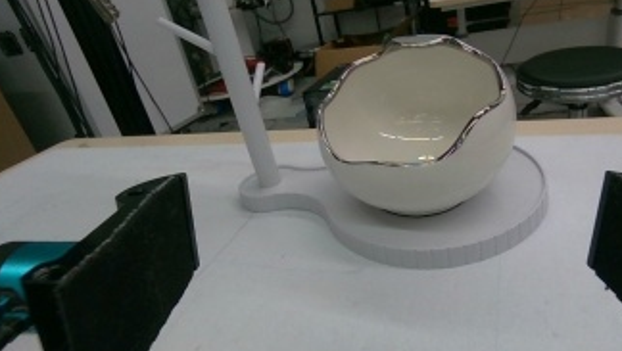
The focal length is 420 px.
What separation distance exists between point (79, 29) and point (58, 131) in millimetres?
1033

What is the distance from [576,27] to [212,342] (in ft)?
6.133

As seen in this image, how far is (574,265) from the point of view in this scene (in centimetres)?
22.8

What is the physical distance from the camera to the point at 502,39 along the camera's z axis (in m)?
1.674

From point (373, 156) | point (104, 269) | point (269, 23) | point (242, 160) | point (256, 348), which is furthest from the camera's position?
point (269, 23)

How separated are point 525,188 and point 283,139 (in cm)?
32.6

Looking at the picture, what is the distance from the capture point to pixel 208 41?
32.9 centimetres

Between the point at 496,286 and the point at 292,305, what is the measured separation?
12.1 centimetres

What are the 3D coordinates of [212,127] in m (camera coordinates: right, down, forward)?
(-0.599, -0.295, 2.621)

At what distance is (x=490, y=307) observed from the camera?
0.716 ft

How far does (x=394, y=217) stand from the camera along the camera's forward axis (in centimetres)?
28.8

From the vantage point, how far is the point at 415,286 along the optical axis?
0.806ft

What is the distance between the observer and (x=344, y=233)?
0.952 feet

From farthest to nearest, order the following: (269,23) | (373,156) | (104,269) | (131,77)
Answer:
(269,23) → (131,77) → (373,156) → (104,269)

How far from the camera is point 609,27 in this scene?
1.502m

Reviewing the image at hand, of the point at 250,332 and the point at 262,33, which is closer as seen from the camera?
the point at 250,332

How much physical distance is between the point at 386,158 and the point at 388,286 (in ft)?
0.312

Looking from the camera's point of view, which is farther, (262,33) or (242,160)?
(262,33)

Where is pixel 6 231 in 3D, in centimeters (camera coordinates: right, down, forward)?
(-31.1, 5.7, 45.5)

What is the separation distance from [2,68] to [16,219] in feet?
6.732

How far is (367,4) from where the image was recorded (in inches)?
112.54

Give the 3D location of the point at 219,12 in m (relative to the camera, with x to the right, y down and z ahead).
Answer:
(-0.066, -0.120, 0.311)

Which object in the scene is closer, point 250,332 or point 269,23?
point 250,332
